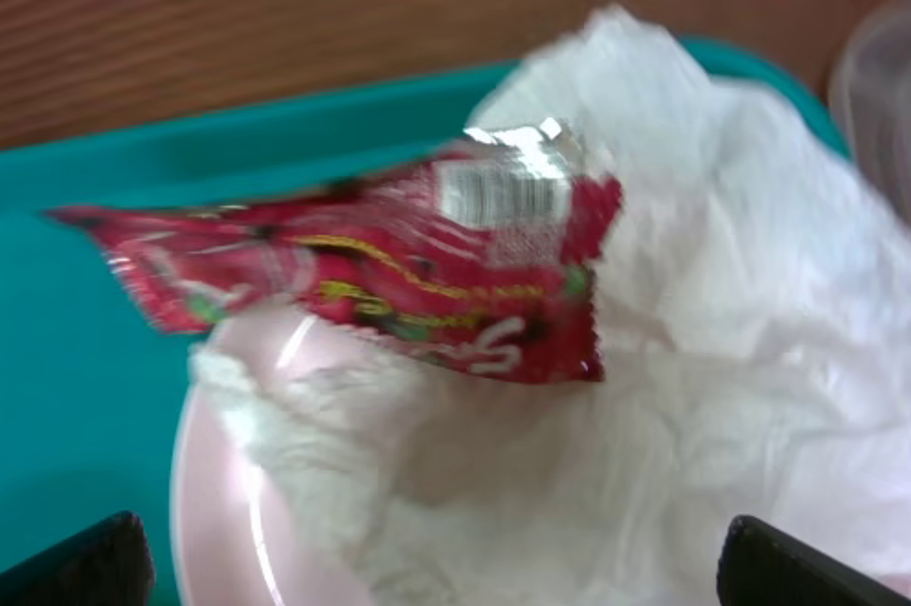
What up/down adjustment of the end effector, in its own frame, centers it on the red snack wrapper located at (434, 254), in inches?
up by 1.2 inches
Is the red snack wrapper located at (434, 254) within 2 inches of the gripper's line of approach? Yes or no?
yes
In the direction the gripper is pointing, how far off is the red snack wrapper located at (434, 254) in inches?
approx. 2.3 inches
